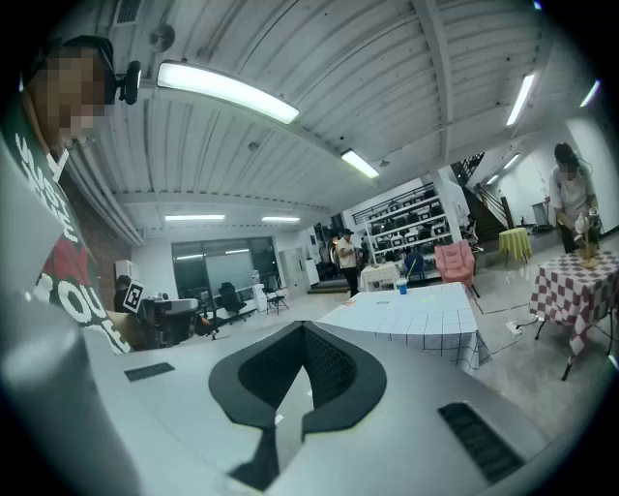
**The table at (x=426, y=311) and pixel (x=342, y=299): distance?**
3.28 metres

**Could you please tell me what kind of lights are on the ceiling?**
Long, bright white strip lights.

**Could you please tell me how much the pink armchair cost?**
I'm sorry, but I can't tell the chair's price from a photo.

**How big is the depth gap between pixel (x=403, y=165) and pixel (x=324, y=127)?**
1.24 metres

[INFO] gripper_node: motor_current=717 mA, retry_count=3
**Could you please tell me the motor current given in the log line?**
The motor current in the log line is 717 mA.

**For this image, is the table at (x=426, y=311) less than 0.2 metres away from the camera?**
No

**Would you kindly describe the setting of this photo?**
A large indoor room with several tables.

